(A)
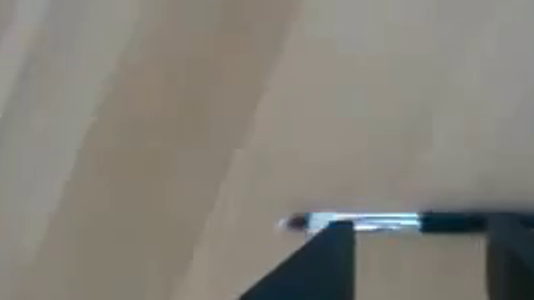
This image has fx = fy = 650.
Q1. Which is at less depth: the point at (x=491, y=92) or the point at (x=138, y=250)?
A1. the point at (x=491, y=92)

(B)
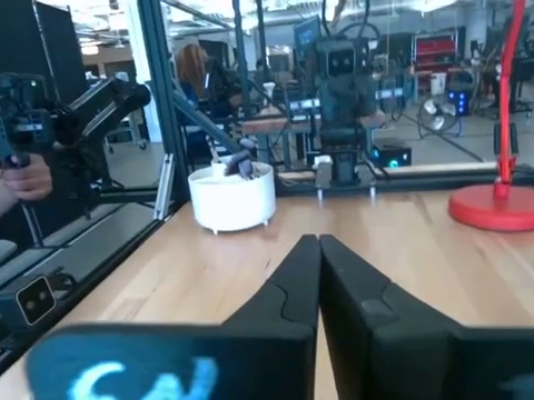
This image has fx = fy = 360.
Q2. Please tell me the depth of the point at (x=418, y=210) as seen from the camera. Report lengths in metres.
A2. around 0.617m

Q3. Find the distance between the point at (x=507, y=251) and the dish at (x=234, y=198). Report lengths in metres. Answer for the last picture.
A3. around 0.395m

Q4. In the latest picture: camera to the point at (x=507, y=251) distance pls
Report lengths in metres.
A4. around 0.466m

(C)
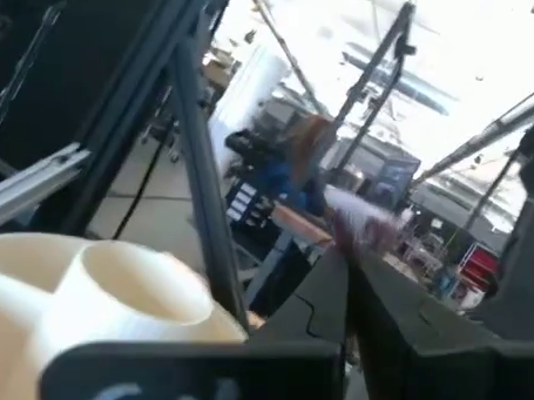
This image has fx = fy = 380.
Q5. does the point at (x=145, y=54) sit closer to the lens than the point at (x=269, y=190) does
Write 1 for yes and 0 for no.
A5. 1

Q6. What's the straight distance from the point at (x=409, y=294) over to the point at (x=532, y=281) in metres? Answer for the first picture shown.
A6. around 0.092m

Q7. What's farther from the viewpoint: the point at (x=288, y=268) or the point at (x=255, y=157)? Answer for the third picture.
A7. the point at (x=255, y=157)

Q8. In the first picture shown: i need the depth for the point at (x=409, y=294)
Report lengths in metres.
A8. around 0.169m

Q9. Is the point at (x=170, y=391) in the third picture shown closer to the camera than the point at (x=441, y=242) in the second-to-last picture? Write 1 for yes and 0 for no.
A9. 1

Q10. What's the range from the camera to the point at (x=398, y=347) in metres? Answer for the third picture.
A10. around 0.061m

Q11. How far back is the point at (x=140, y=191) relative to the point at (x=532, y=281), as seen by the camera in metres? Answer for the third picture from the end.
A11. around 0.120m

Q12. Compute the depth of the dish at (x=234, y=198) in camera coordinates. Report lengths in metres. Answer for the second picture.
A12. around 0.579m

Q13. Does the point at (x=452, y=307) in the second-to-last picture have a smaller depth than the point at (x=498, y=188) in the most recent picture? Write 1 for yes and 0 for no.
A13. 1

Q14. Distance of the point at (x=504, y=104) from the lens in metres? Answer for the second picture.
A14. around 0.532m

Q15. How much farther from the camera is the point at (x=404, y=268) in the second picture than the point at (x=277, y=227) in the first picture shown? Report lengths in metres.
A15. 0.278m

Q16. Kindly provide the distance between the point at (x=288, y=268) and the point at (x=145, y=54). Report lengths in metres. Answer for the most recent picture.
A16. around 1.605m

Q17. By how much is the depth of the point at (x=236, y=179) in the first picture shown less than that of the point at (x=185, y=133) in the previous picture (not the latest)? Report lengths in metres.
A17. 0.546m

